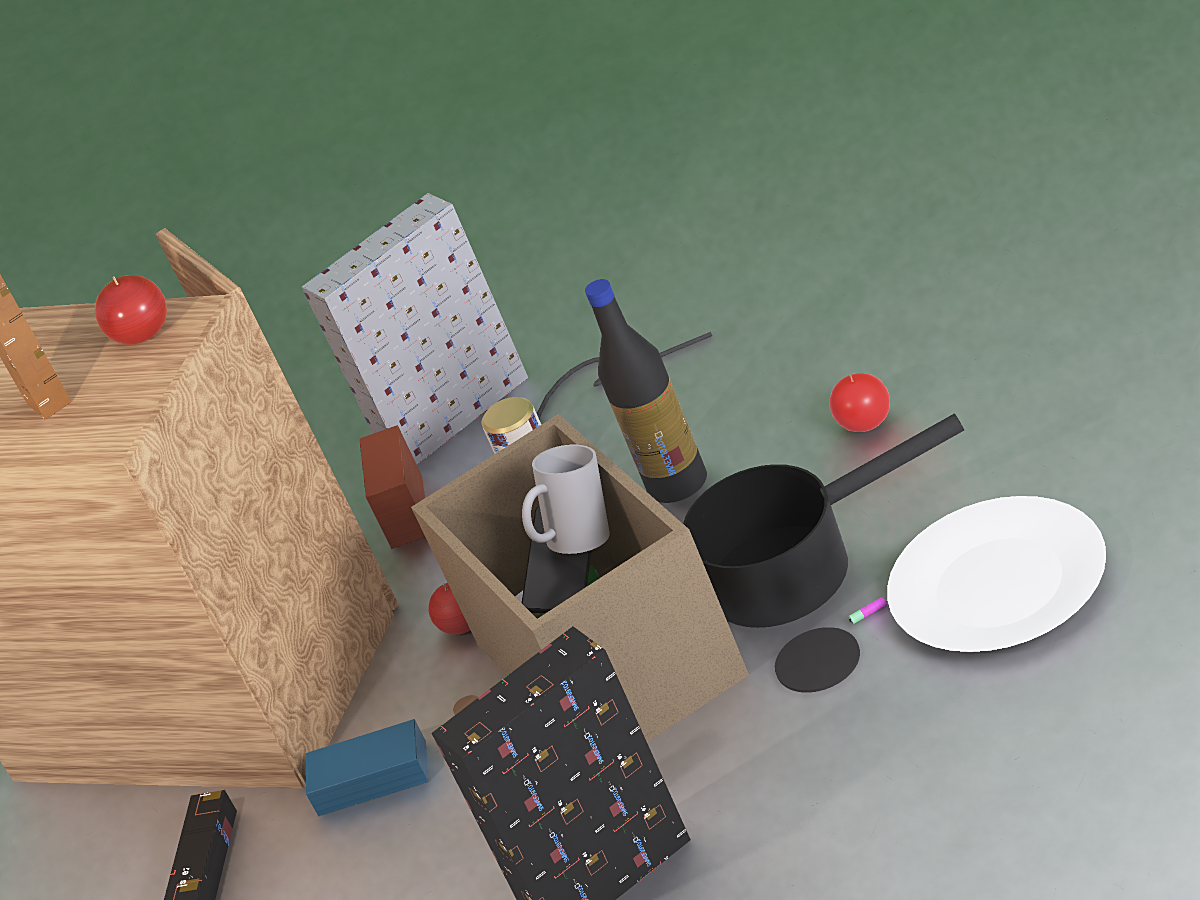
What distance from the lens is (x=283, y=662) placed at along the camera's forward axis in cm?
334.4

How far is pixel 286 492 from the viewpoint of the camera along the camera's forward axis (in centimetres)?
336.0

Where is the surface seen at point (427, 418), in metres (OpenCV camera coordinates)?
(-0.218, -0.040, 3.767)

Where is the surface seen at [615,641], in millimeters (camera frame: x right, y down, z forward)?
(16, 203, 3170)

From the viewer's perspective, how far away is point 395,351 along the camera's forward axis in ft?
12.14

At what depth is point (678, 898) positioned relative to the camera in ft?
10.04

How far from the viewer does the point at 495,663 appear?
343.5 cm

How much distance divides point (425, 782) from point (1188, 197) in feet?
3.94

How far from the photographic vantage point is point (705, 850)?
10.169 feet

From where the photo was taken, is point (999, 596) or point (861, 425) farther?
point (861, 425)

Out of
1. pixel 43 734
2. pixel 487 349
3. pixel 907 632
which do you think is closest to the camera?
pixel 907 632

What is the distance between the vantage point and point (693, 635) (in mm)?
3219

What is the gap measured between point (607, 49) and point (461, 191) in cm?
35.2

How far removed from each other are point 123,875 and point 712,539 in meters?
0.77

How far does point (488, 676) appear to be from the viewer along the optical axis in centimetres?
342.4

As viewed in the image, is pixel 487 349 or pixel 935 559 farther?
pixel 487 349

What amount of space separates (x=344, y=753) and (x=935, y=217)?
3.524ft
